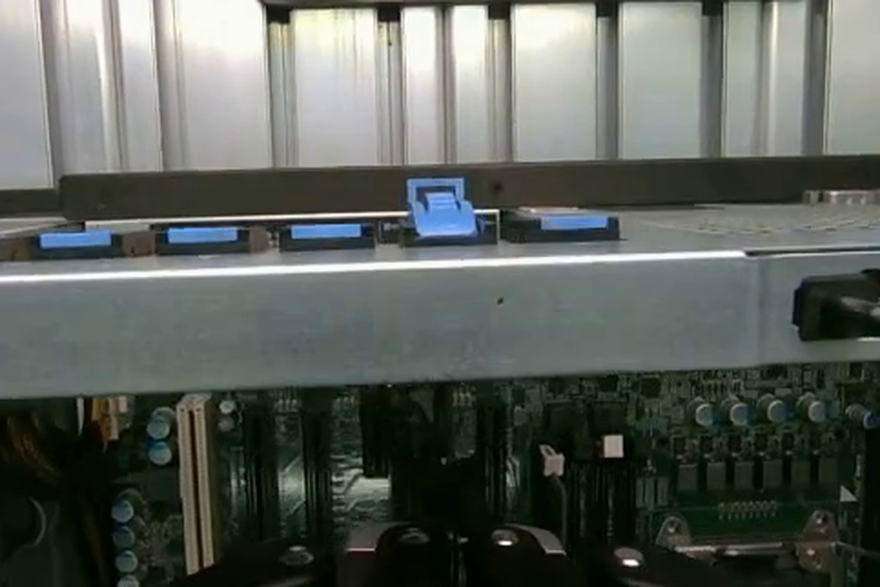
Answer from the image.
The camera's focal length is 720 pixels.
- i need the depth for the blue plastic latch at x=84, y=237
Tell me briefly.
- Estimated at 115 millimeters.
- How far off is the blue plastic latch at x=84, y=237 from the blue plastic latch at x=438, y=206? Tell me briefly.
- It's about 60 millimeters.
